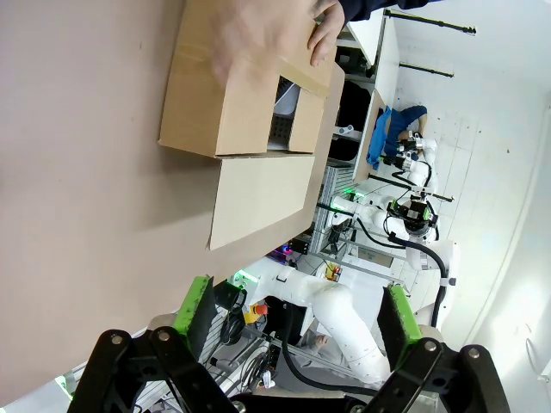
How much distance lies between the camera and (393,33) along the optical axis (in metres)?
1.888

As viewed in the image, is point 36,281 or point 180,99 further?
point 180,99

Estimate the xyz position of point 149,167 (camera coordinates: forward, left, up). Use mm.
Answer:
(400, 174, 61)

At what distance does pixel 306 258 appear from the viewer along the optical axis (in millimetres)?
2297

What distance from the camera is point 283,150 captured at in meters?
0.552

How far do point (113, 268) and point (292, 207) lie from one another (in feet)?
1.192

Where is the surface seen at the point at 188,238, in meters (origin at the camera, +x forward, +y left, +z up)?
(0.530, 0.153, -0.047)

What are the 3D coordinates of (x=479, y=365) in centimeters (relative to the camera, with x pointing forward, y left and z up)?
(8.0, -6.7, -5.1)

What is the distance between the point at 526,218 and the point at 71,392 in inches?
157.58

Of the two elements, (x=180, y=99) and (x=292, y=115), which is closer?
(x=180, y=99)

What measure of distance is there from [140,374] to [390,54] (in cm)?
240.0

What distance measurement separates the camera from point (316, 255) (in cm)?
208.7

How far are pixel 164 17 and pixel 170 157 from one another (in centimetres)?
19.9

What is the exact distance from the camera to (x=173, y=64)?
369 mm

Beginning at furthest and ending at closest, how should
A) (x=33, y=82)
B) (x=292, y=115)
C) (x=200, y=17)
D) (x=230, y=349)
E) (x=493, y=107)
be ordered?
(x=493, y=107) → (x=230, y=349) → (x=292, y=115) → (x=200, y=17) → (x=33, y=82)

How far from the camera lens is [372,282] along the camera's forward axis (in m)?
2.043

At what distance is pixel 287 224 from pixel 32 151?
76.6 centimetres

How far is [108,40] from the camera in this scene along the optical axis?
0.902ft

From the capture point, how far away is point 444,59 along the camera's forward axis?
2.774 meters

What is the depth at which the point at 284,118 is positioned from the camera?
0.505m

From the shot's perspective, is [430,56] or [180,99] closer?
[180,99]

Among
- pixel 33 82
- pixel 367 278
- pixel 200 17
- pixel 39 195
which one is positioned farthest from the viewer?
pixel 367 278

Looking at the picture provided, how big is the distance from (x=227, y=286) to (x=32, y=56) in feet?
2.673
